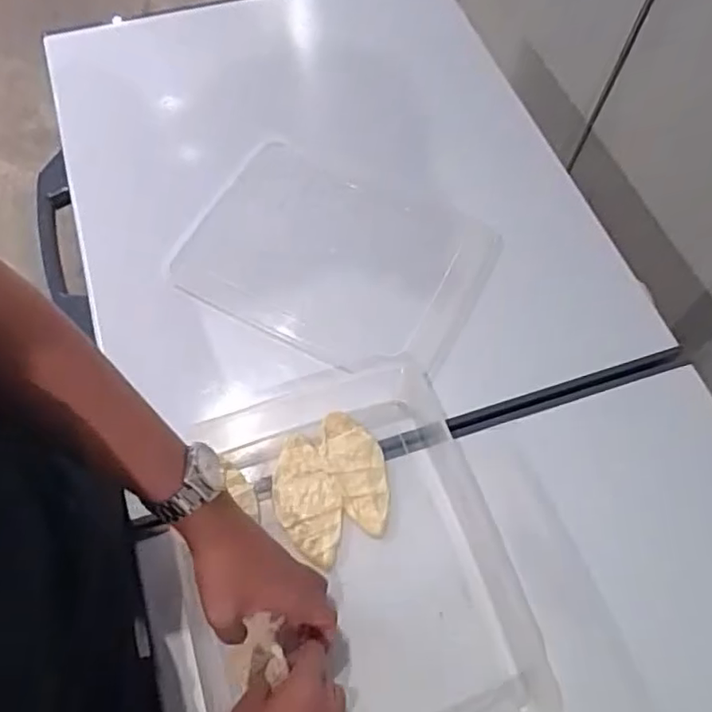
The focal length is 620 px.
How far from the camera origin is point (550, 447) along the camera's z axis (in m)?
0.694

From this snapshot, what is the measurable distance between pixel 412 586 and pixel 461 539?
68 millimetres

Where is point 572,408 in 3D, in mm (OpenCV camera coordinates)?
(248, 61, 708)

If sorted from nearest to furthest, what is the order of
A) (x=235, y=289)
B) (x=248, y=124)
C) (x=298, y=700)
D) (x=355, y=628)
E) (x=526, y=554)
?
(x=298, y=700) < (x=355, y=628) < (x=526, y=554) < (x=235, y=289) < (x=248, y=124)

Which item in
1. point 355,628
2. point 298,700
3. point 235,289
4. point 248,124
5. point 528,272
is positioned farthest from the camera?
point 248,124

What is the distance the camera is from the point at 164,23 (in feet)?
3.347

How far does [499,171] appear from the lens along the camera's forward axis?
1.055m

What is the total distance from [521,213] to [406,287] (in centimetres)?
34.4

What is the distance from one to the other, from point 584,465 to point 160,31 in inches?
36.96

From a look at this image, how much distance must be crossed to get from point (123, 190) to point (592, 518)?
3.291 feet

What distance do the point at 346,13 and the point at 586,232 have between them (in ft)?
1.843

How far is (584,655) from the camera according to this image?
2.079 ft

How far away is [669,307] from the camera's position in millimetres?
1170

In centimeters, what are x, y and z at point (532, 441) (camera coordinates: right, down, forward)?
(20.0, 9.7, 69.8)

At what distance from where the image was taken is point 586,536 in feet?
2.200

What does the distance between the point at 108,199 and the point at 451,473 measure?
0.882 m

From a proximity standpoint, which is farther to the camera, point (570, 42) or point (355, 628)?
point (570, 42)

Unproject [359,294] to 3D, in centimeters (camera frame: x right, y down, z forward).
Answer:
(0.4, -7.7, 77.3)

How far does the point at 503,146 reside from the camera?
104.9 centimetres

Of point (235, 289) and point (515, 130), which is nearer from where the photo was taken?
point (235, 289)

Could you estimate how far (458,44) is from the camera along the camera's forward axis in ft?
3.585

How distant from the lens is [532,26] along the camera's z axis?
1.195m

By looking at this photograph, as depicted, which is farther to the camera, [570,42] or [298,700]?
[570,42]
